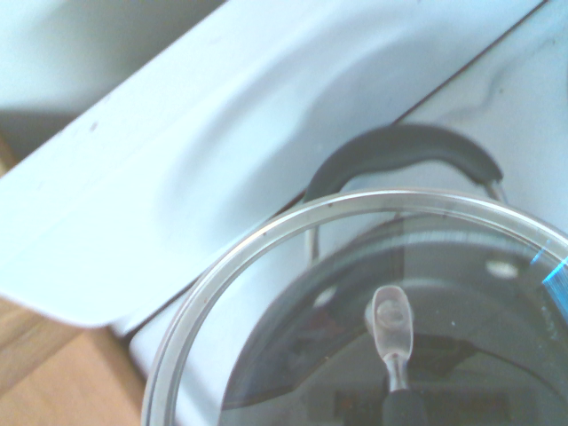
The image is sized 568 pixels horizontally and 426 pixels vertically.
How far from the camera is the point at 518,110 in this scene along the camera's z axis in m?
0.31

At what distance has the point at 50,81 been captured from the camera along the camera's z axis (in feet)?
1.10

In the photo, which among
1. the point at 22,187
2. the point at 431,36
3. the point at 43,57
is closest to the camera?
the point at 22,187

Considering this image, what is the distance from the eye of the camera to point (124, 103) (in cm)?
22.5

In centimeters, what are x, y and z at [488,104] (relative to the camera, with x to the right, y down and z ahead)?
(11.5, -5.9, 30.8)

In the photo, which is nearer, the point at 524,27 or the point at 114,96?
the point at 114,96

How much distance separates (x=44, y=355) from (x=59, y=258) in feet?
0.33

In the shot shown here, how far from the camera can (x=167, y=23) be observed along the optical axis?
1.092ft

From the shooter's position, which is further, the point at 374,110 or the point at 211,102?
the point at 374,110

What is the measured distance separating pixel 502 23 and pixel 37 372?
323mm

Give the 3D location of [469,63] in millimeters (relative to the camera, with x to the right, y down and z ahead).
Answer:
(106, -83, 311)

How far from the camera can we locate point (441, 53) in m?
0.29

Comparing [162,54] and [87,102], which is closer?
[162,54]

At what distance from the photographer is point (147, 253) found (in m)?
0.26

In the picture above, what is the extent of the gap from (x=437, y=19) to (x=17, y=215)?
0.21m

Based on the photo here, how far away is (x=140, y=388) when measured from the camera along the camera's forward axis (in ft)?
0.96

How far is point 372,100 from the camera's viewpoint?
0.28m

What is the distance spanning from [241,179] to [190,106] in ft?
0.17

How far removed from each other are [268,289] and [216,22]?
14.5 centimetres

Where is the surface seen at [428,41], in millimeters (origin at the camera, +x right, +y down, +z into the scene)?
(72, -84, 273)

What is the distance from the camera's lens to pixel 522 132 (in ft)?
1.00

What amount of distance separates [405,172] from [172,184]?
13.5 centimetres

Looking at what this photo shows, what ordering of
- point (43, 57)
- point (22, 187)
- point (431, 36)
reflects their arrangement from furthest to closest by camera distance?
1. point (43, 57)
2. point (431, 36)
3. point (22, 187)
